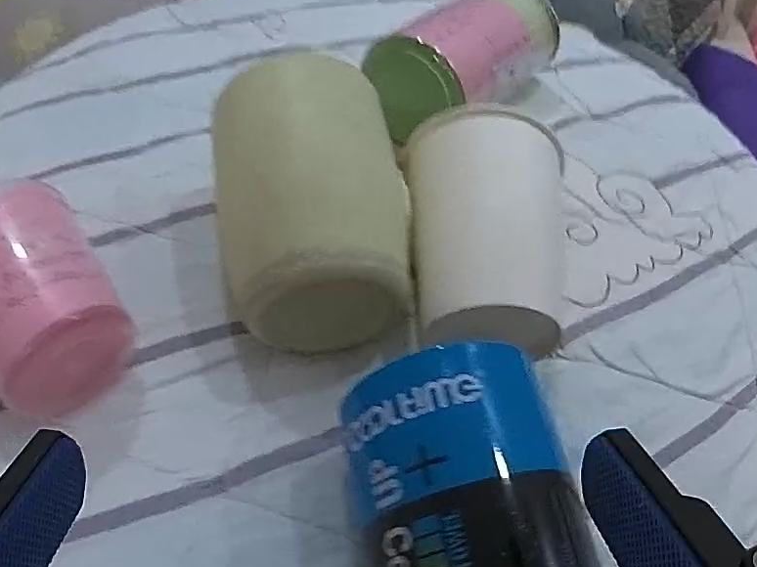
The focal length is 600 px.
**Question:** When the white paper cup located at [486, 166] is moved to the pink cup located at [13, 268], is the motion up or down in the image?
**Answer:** Down.

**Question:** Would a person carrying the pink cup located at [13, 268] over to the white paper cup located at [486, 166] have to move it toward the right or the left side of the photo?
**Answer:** Right.

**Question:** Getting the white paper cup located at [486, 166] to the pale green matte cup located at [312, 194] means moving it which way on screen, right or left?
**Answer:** Left.

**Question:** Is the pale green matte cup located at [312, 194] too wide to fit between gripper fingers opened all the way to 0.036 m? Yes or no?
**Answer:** Yes.

